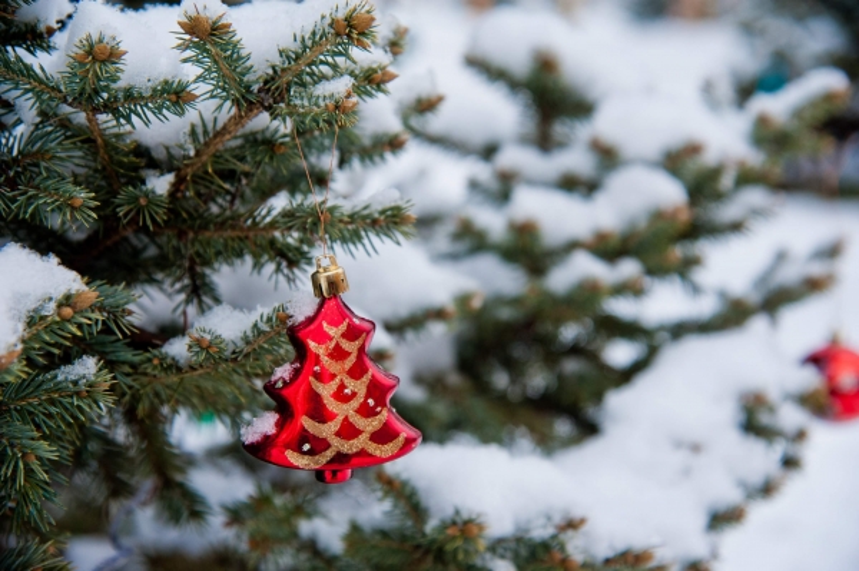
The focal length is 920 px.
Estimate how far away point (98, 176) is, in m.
0.434
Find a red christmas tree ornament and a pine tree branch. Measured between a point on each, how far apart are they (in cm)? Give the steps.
Red christmas tree ornament: at (332, 395), depth ≈ 40.8 cm
Pine tree branch: at (246, 116), depth ≈ 39.5 cm
Difference in the image plane ≈ 12.7 cm
Depth difference = 40.8 - 39.5 = 1.3 cm
Straight-line distance = √(difference in the image plane² + depth difference²) = √(12.7² + 1.3²) = 12.8 cm
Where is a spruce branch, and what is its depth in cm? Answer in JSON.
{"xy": [218, 59], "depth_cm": 36.6}
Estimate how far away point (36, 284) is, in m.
0.375
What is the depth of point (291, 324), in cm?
40.8
